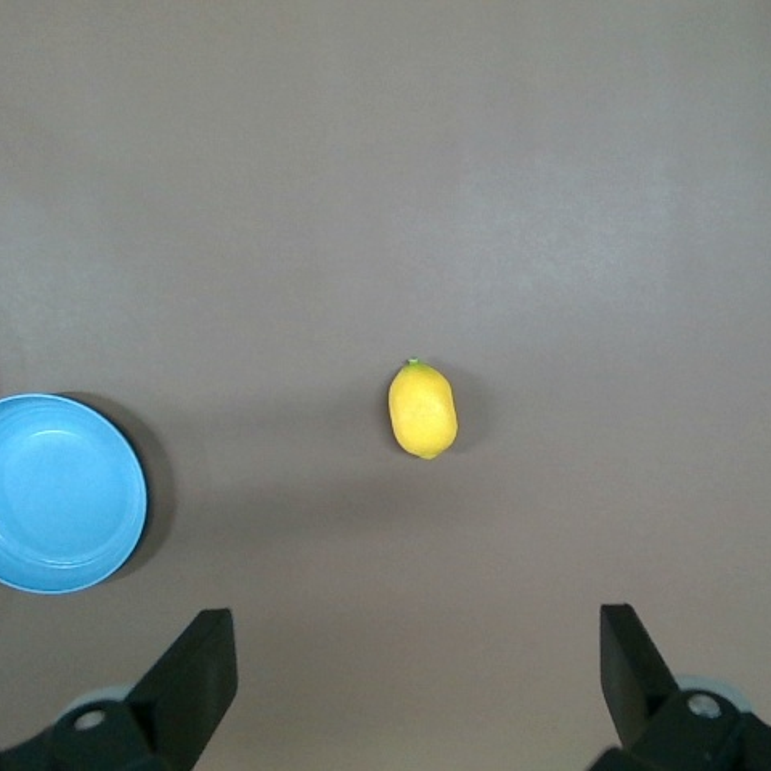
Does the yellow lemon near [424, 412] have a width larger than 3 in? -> No.
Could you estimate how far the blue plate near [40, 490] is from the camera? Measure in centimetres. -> Close to 61.0 cm.
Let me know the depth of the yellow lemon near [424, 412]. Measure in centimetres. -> 55.3 cm from the camera.
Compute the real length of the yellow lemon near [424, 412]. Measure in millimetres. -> Estimated 93 mm.
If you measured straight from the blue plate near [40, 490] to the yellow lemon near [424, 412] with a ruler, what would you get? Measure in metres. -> Around 0.396 m.
